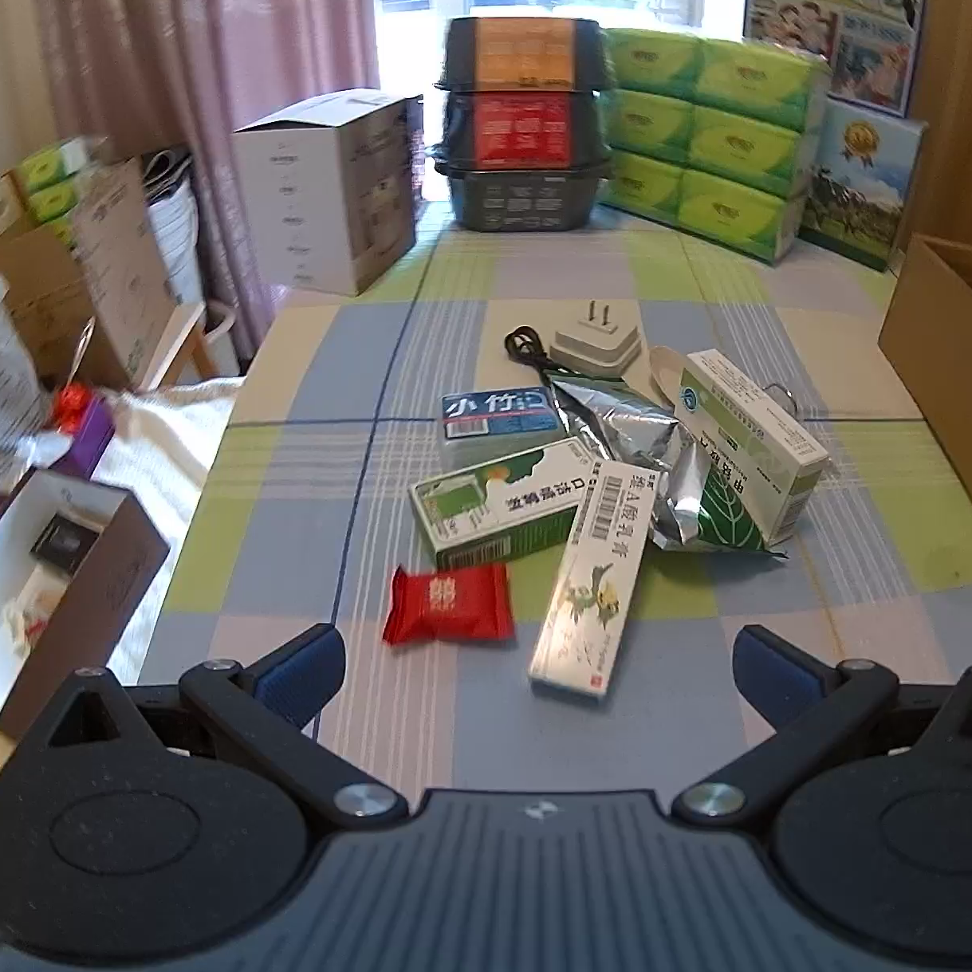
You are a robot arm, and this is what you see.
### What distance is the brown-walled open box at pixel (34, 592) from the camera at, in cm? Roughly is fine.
Looks like 59 centimeters.

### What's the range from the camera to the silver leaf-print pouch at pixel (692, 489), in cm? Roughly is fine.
I'd say 34 centimeters.

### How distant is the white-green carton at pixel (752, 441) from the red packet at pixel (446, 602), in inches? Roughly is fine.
Best guess: 8 inches.

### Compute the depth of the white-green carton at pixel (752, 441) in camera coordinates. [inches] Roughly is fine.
Somewhere near 14 inches.

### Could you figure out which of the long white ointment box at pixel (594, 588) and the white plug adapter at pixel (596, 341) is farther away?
That would be the white plug adapter.

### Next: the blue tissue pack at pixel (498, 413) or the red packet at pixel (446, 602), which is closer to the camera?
The red packet is nearer the lens.

